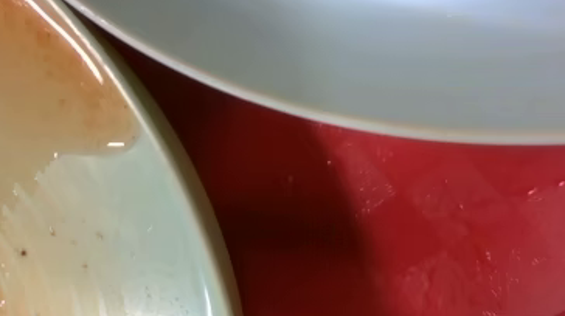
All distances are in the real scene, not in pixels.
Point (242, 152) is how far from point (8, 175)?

About 0.053 m.

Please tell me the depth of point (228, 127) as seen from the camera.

About 0.097 m.

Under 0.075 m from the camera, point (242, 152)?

No.

